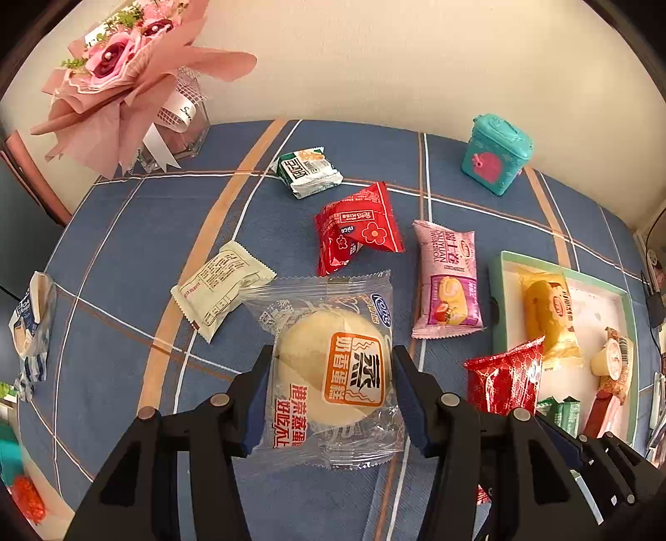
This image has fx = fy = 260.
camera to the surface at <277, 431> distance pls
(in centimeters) 8.9 centimeters.
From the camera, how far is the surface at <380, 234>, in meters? 0.198 meters.
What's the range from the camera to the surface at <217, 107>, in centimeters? 36.3 centimeters.
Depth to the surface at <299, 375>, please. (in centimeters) 9.5 centimeters.
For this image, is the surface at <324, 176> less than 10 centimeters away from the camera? No.
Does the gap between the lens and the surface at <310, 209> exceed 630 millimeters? No.
